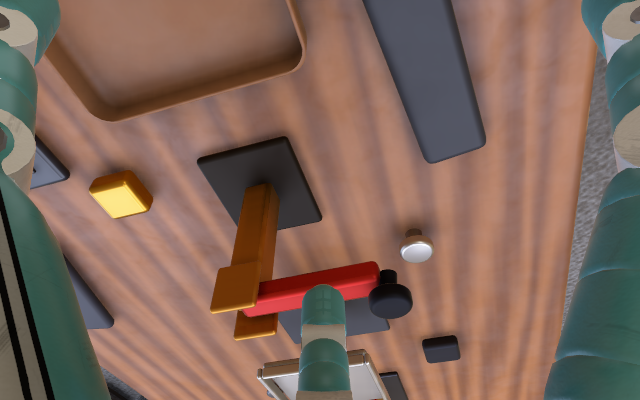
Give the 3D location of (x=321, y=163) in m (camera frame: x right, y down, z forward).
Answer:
(0.001, -0.034, 0.412)

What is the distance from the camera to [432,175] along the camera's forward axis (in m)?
0.422

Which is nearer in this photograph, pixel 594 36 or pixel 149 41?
pixel 594 36

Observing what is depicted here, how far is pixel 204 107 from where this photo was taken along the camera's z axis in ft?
1.219

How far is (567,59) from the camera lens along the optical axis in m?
0.340

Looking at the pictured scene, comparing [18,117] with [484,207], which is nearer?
[18,117]

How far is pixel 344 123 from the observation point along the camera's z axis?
1.252 feet

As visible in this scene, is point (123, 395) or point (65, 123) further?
point (123, 395)

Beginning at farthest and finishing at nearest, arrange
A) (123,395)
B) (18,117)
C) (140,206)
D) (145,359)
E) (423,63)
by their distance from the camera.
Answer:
1. (123,395)
2. (145,359)
3. (140,206)
4. (423,63)
5. (18,117)

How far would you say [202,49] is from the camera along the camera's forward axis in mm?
333

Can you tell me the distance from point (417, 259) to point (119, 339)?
17.84 inches

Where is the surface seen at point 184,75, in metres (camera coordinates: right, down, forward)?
(-0.107, -0.098, 0.348)

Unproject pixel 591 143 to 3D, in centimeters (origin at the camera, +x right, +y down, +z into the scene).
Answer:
(81.6, -17.0, 132.8)

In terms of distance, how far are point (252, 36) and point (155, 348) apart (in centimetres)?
51.6

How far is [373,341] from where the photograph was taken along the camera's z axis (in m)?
0.641

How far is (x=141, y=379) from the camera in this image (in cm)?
73.2

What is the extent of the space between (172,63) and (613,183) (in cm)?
33.2

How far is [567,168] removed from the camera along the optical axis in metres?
0.415

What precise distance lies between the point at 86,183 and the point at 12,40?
386mm

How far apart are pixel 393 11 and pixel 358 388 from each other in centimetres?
40.6

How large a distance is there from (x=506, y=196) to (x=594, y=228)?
15.76 inches

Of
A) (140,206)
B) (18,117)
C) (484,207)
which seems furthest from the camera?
(484,207)

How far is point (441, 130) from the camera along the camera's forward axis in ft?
1.196
